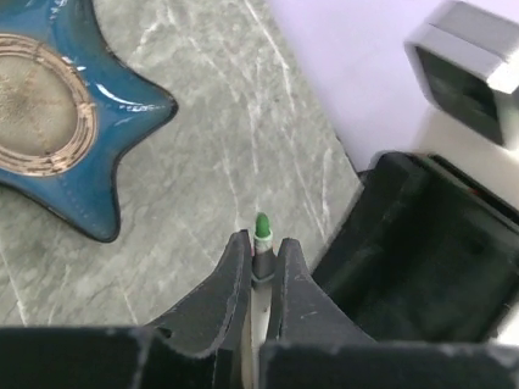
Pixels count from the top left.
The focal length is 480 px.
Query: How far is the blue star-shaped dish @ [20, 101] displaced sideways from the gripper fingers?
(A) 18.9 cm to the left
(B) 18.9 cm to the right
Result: A
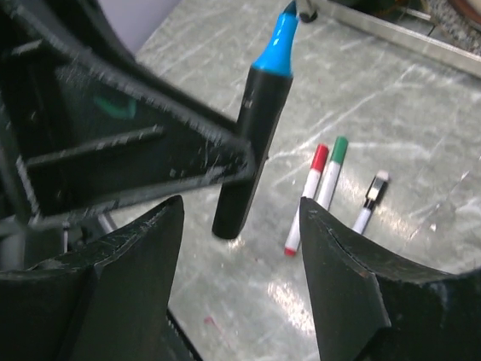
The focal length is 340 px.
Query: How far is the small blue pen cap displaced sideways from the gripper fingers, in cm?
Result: 1.4 cm to the right
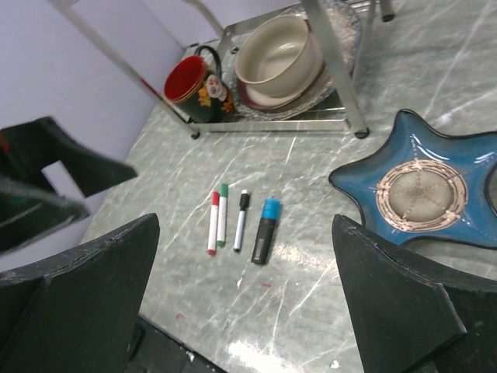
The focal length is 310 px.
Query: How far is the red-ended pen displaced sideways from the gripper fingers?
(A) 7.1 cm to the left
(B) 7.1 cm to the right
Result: A
